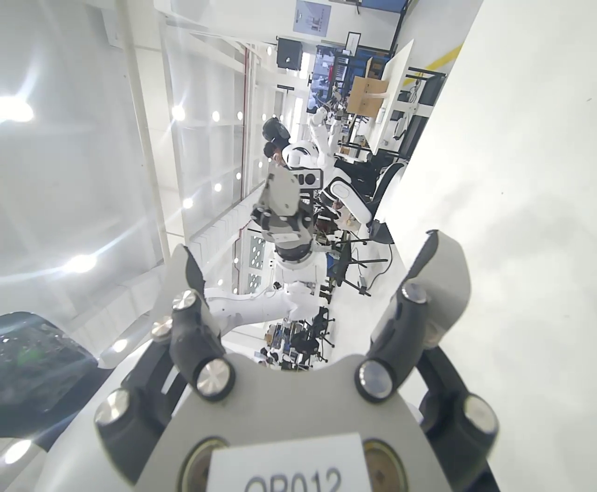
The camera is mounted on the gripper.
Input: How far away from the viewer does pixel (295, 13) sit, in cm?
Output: 377.6 centimeters
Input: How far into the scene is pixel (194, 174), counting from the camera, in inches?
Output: 166.2 inches
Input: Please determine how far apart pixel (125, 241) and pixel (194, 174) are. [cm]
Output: 174.3 centimeters
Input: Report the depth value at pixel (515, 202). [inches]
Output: 8.8 inches
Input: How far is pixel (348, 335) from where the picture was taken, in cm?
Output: 320.5 centimeters
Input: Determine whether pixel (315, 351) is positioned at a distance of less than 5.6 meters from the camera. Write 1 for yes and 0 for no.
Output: 1
